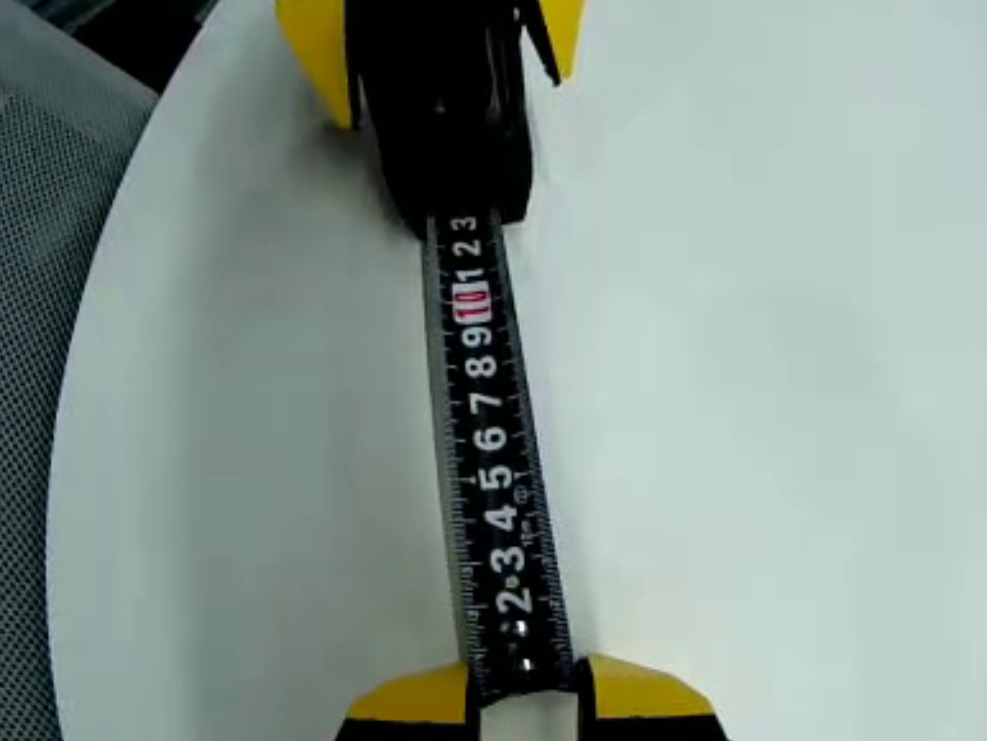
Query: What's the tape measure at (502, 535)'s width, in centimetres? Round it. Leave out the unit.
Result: 2
